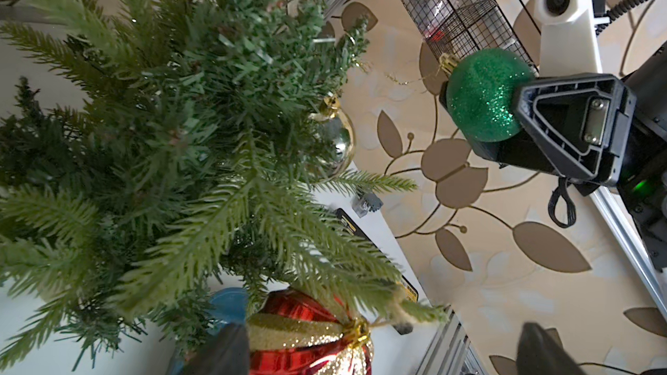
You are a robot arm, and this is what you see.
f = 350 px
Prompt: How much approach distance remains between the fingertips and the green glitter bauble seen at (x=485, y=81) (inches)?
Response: 6.2

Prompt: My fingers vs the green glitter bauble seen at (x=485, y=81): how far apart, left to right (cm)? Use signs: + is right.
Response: 6.5

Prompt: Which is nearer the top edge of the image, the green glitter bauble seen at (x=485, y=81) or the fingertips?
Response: the green glitter bauble seen at (x=485, y=81)

